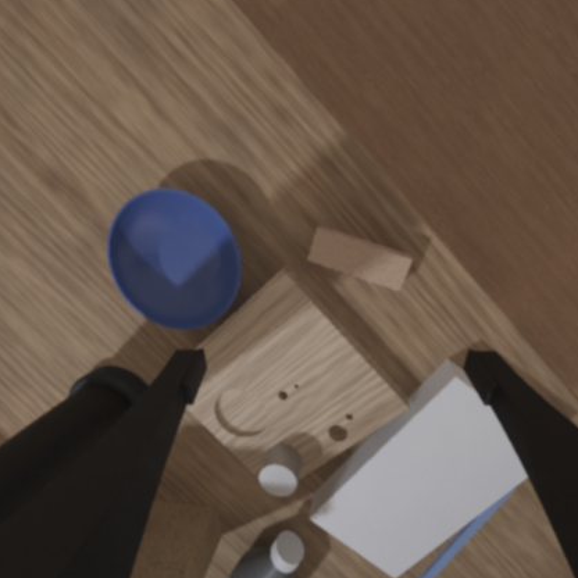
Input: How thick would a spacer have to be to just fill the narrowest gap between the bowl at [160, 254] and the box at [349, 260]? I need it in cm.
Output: 5.1
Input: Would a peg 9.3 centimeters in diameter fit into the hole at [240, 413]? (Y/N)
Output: N
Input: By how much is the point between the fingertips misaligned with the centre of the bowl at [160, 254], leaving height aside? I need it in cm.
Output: 14.3
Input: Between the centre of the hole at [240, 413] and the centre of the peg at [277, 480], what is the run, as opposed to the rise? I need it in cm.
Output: 6.1
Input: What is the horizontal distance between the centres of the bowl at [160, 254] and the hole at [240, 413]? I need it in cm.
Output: 15.1
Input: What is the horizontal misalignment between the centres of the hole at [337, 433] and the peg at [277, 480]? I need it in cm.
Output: 6.1
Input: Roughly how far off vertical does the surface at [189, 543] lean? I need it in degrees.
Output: 0
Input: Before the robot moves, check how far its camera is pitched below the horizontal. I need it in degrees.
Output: 70
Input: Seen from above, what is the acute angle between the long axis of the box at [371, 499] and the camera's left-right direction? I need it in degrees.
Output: 56
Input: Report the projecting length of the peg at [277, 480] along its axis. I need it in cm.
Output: 2.6
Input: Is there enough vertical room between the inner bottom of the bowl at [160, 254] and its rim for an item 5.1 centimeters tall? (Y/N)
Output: N
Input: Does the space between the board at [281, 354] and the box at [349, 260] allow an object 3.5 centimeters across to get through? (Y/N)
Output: N
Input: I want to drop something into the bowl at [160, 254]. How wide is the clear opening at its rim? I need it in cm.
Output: 11.0
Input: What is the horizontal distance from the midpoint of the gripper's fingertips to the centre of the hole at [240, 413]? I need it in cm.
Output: 17.4
